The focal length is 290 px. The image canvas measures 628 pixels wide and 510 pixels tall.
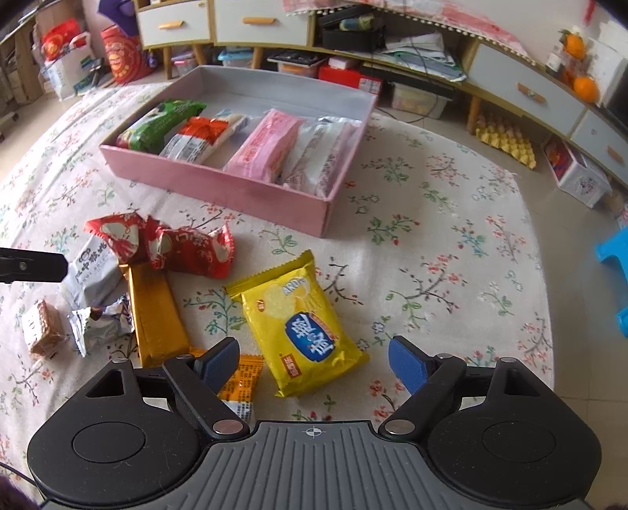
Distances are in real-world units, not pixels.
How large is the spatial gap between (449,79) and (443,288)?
2.834 ft

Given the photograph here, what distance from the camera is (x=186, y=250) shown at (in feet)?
0.65

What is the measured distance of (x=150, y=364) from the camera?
0.16 meters

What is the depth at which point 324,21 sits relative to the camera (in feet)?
2.29

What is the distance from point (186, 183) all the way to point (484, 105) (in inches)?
47.76

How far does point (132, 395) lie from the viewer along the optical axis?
0.200ft

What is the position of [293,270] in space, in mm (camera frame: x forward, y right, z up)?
(205, -15, 0)

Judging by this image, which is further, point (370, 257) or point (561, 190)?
point (561, 190)

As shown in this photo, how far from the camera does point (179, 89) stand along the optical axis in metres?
0.30

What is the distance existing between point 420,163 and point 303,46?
83.8 centimetres

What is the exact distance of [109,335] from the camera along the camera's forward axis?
0.568 ft

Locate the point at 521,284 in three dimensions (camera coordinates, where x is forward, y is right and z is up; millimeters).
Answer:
(235, 201, -13)

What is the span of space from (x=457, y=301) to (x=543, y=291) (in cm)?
11.4

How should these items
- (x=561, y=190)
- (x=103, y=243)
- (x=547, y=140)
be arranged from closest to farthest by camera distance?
(x=103, y=243)
(x=561, y=190)
(x=547, y=140)

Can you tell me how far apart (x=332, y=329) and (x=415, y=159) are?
0.760 feet

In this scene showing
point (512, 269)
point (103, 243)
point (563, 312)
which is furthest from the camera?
point (563, 312)

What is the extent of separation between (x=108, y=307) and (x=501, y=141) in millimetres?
1263

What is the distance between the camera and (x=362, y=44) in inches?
29.10

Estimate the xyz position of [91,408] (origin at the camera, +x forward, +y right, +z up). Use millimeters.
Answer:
(51, -56, -35)

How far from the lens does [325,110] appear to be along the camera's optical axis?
0.33m

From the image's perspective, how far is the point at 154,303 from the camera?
7.42 inches

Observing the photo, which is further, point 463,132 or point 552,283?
point 463,132
